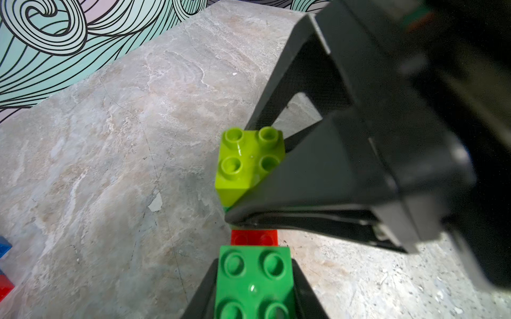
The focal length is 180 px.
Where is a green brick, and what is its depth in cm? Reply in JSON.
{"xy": [254, 278], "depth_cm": 7.0}
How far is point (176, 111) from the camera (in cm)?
28.4
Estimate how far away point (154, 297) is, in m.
0.154
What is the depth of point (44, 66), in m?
0.328
